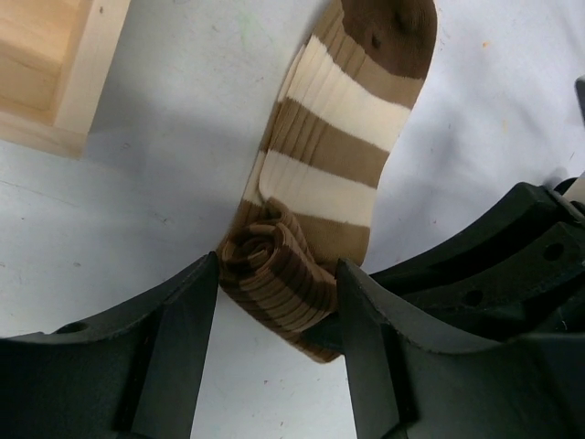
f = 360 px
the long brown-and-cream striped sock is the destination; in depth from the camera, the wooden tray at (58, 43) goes farther
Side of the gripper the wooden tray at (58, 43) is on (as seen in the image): left
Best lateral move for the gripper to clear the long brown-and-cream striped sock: left.
